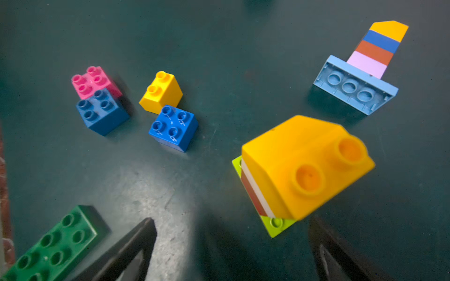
[request] To crop this photo so the pink brick at column 89, row 82 stays in but the yellow brick at column 163, row 93 is cut off, which side should I trim from, right or left?
[reply] Right.
[request] If the gripper were directly over the pink brick at column 89, row 82 but should be over the yellow brick at column 163, row 93, which way should it shift to correct the error, right or left?
[reply] Right.
[request] Suppose you tipped the photo onto its side so its top edge faced right. Which of the green brick at column 52, row 258 or the yellow brick at column 163, row 93 would sit nearer the left edge?
[reply] The green brick.
